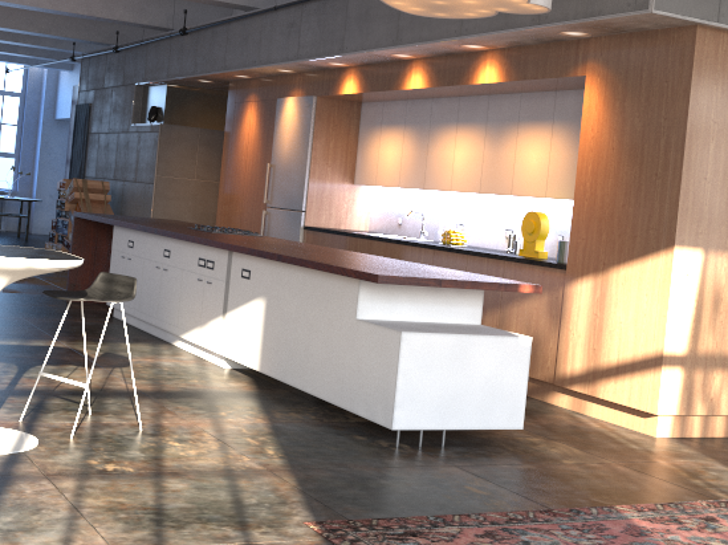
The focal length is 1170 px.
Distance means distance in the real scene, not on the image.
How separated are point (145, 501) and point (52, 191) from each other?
2106 cm

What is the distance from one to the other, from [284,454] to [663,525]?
194 cm

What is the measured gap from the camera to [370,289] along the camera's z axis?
7069mm

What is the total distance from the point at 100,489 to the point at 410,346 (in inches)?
83.1

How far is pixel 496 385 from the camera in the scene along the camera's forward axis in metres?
6.91

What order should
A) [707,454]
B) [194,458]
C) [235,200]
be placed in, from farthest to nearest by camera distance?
1. [235,200]
2. [707,454]
3. [194,458]

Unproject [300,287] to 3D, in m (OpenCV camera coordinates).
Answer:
(-0.42, 0.09, 7.73)

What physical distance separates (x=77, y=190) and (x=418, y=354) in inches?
419

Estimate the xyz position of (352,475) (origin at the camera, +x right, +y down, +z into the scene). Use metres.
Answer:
(-0.06, 1.01, 5.89)

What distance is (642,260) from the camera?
26.1 ft

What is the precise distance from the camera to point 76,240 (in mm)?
12389

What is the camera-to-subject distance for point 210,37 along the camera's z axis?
552 inches

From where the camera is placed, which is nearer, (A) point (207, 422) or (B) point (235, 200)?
(A) point (207, 422)

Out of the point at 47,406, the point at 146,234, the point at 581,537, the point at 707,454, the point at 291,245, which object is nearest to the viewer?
the point at 581,537

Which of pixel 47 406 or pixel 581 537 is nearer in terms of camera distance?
pixel 581 537

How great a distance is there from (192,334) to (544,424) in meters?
3.02

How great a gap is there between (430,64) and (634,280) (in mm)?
3370

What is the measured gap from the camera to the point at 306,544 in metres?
4.65

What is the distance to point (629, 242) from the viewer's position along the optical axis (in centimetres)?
809

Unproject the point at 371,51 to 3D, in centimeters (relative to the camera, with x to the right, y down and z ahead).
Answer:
(7, -198, 1043)

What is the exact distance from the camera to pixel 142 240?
10.7 m

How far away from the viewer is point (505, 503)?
18.5ft

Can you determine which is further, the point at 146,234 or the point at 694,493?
the point at 146,234
